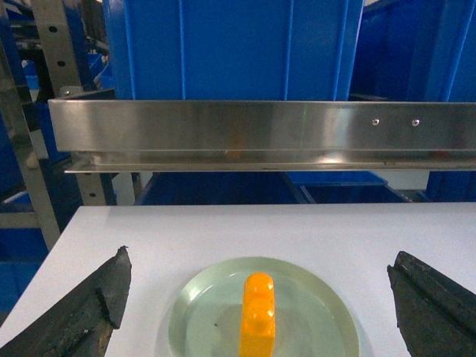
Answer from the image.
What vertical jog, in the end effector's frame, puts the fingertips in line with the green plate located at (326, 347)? Down by 0.210 meters.
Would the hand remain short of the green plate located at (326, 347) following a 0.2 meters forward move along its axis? No.
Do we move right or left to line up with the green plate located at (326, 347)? Right.
